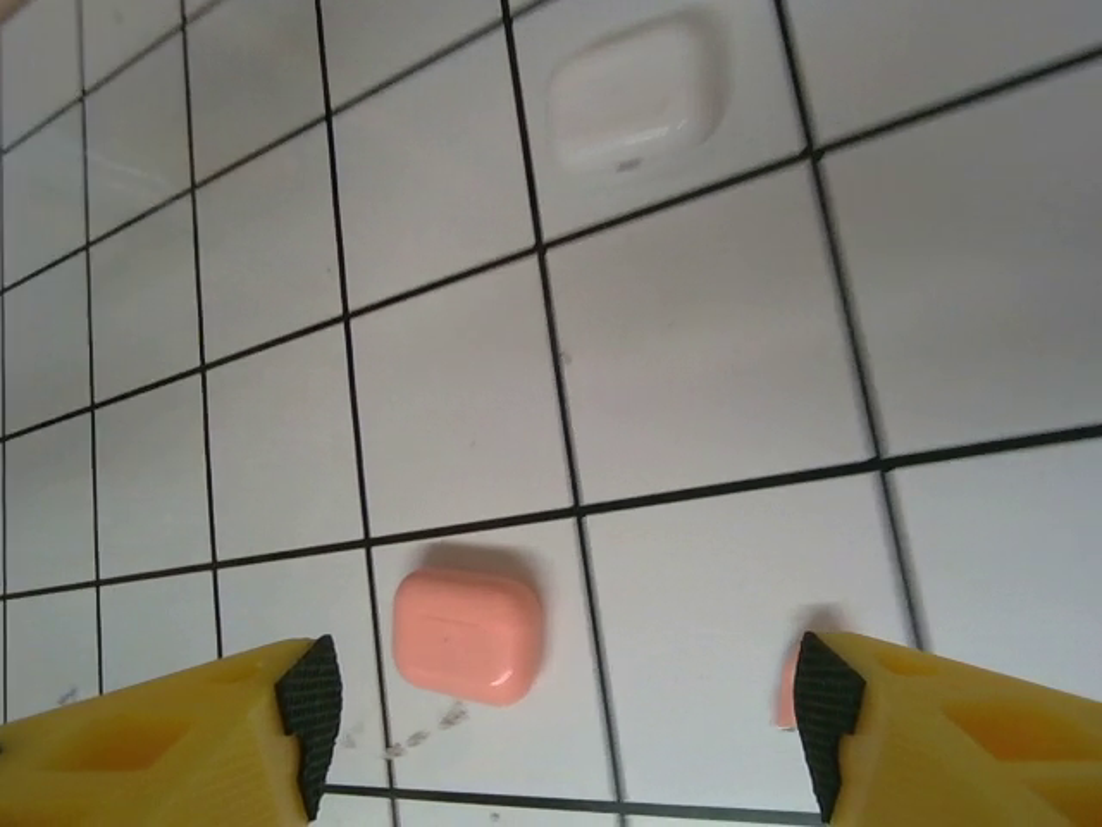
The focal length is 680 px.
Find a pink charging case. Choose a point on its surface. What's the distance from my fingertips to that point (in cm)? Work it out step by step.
Where the fingertips would meet: at (565, 671), depth ≈ 9.3 cm
Pink charging case: at (469, 628), depth ≈ 24.3 cm
Forward = object depth − fingertip depth = 24.3 − 9.3 = 15.0 cm
Right of the fingertips ≈ -3.1 cm
Down from the fingertips ≈ 4.0 cm
Total distance = √(forward² + right² + down²) = √(15.0² + (-3.1)² + 4.0²) = 15.8 cm
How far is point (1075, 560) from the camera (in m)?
0.176
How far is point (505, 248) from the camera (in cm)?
26.7
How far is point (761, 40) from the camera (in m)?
0.225
